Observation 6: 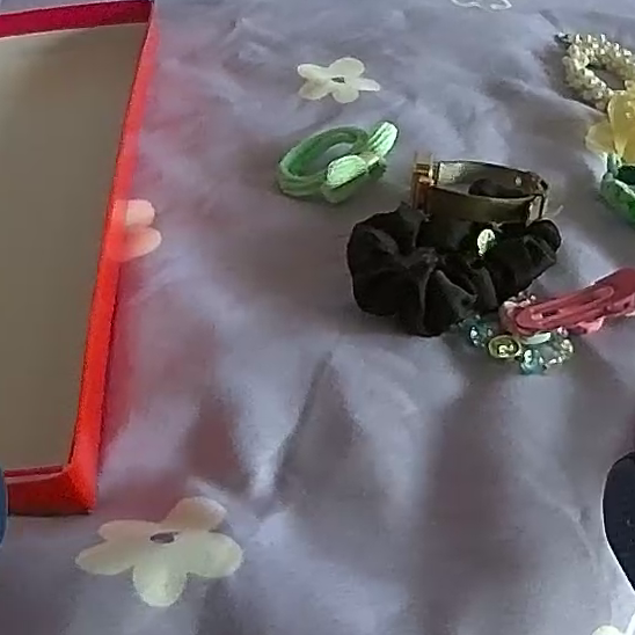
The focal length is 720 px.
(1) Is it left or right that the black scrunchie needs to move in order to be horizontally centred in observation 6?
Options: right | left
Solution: left
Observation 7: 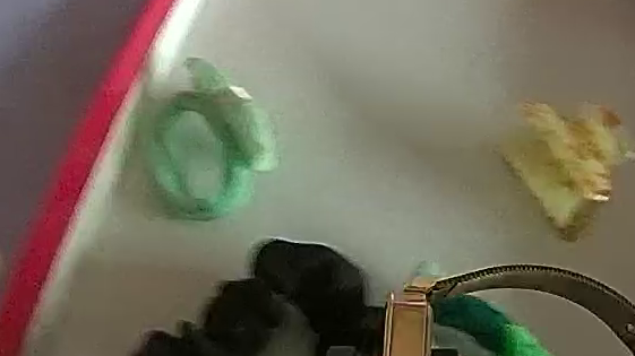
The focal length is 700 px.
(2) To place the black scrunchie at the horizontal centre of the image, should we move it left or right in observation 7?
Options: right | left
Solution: right
